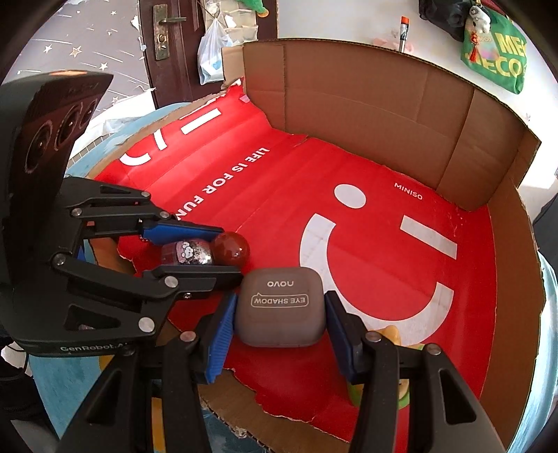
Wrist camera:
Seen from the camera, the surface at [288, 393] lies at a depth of 97 mm.
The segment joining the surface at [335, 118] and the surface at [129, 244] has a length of 246 mm.
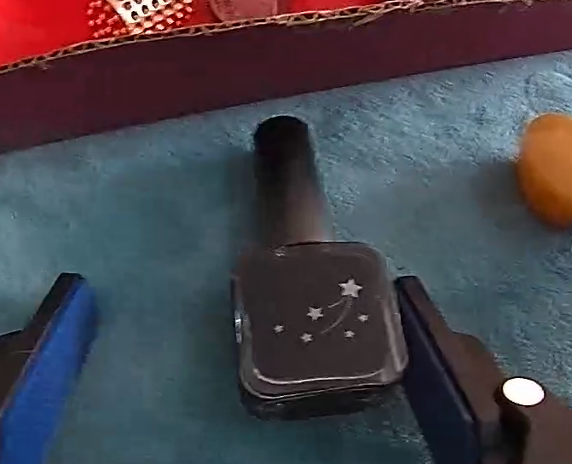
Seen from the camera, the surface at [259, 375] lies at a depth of 96 mm.
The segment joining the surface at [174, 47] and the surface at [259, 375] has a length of 75 mm.
